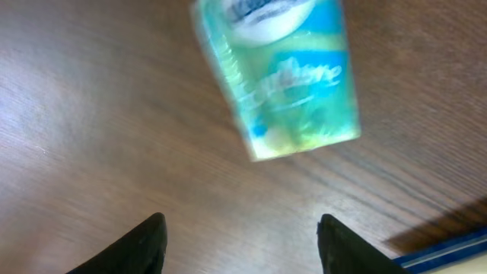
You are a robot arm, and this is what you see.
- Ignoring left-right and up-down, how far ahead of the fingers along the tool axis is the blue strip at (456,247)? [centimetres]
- 4.4 cm
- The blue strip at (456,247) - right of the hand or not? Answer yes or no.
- yes
